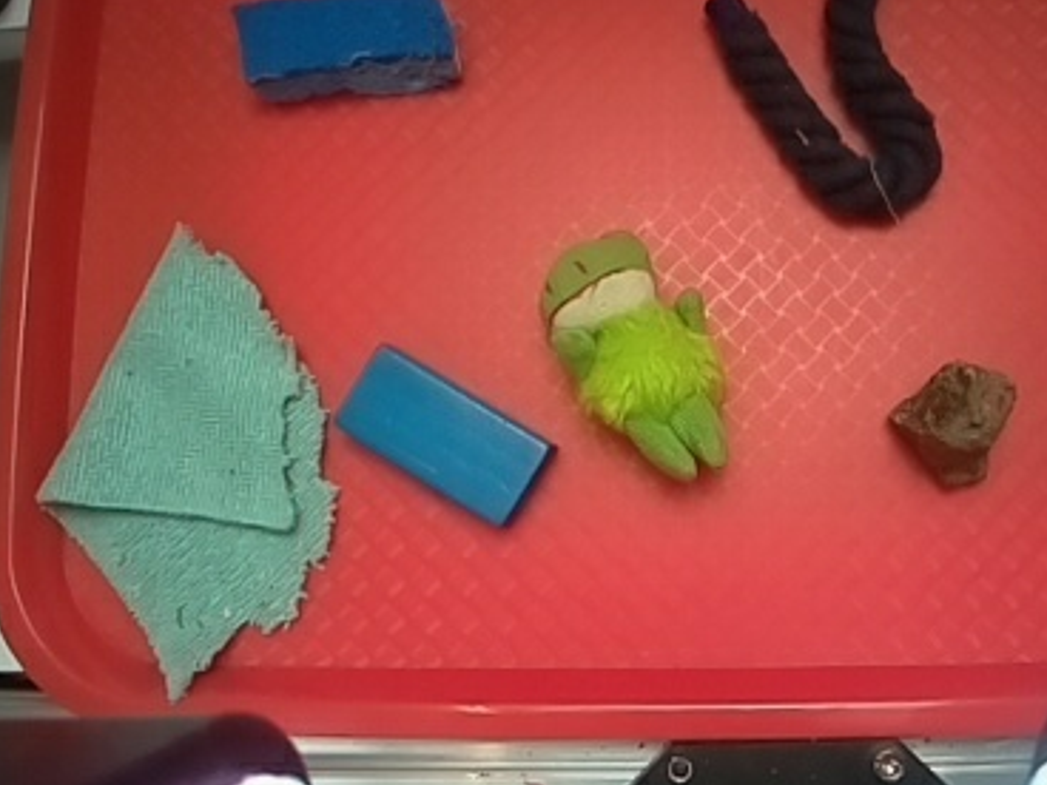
**What's the smooth blue block's width?**
3.3 cm

**how long is the smooth blue block**
6.8 cm

**Checking: how far is the blue sponge @ x=351, y=41 from the pale teal cloth @ x=197, y=450?**
14.9 cm

**Let me know whether the brown rock exceeds 7.2 cm in width. Reply YES or NO.**
NO

